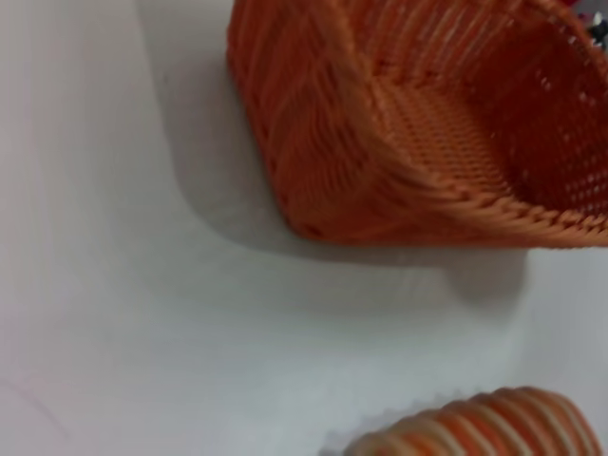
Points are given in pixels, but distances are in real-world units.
Straight-line distance, pixel (66,378) to pixel (585,233): 23 cm.
The distance from the camera to the orange basket at pixel (418,124) is 41 cm.
A straight line from the orange basket at pixel (418,124) to pixel (93,101) would be 23 cm long.
Between pixel (472,259) and pixel (66,378), the more distant from the lens is pixel (472,259).
Pixel (284,209) has a depth from the camera of 28 cm.
Pixel (93,101) appears at a camera distance of 27 cm.
Pixel (275,392) has a depth from the camera of 24 cm.
